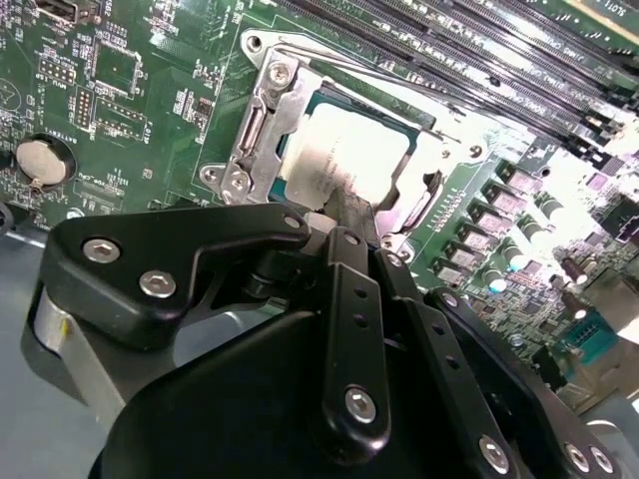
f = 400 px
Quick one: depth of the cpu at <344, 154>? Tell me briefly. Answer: The depth of the cpu at <344, 154> is 6.0 inches.
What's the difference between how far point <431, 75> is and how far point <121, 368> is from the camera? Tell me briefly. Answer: The range offset of point <431, 75> beyond point <121, 368> is 3.0 inches.
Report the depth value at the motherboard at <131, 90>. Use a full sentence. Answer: The camera sees the motherboard at <131, 90> at a depth of 6.0 inches.
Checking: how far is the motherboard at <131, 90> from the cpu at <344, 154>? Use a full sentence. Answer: The distance separating the motherboard at <131, 90> and the cpu at <344, 154> is roughly 3.4 inches.
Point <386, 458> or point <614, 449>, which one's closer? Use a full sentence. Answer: The nearer to the camera, of point <614, 449> and point <386, 458>, is point <386, 458>.
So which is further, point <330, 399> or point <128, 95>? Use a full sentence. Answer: In terms of distance to the camera, between point <330, 399> and point <128, 95> the larger belongs to point <128, 95>.
